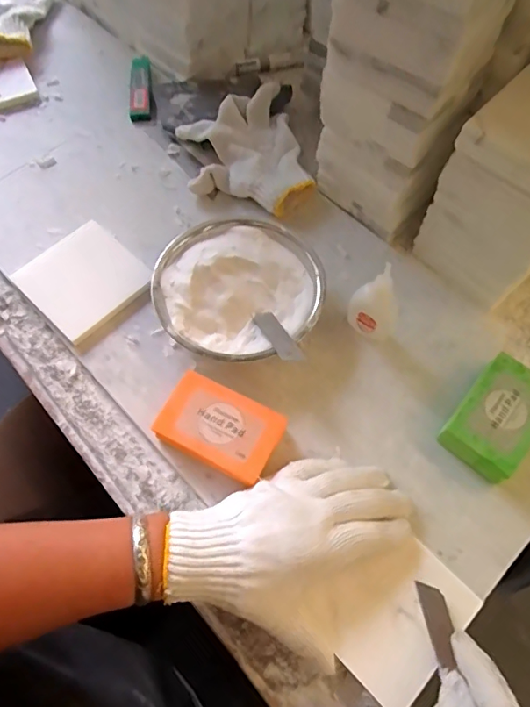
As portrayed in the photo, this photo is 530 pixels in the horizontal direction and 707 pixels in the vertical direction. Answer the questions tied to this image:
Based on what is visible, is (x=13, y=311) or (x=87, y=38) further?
(x=87, y=38)

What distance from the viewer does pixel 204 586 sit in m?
0.322

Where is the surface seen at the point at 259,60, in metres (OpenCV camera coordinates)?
(-0.007, -0.385, 0.647)

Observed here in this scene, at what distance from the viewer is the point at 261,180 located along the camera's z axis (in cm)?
51.9

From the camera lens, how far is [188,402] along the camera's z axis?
1.305 feet

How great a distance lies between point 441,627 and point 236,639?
148mm

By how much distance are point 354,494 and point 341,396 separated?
0.099 meters

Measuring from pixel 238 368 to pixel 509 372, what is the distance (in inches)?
9.11

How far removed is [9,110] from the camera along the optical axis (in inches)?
23.31

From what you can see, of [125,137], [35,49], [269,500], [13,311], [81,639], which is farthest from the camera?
[35,49]

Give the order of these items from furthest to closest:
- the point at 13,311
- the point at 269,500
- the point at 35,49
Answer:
the point at 35,49
the point at 13,311
the point at 269,500

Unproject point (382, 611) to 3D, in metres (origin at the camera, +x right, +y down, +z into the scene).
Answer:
(0.085, 0.188, 0.358)

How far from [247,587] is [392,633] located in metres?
0.115

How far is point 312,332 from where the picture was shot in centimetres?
46.2

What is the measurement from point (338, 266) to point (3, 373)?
115.5 centimetres

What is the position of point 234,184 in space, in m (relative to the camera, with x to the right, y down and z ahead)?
(-0.032, -0.180, 0.527)

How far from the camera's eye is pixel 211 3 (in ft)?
1.841

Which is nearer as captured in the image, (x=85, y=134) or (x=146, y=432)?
(x=146, y=432)

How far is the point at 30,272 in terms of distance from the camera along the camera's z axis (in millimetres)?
486

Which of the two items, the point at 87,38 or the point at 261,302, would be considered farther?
the point at 87,38

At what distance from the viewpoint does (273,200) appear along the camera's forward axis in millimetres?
506

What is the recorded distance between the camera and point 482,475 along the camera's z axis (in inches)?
15.95

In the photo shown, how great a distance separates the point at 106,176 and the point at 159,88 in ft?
0.482
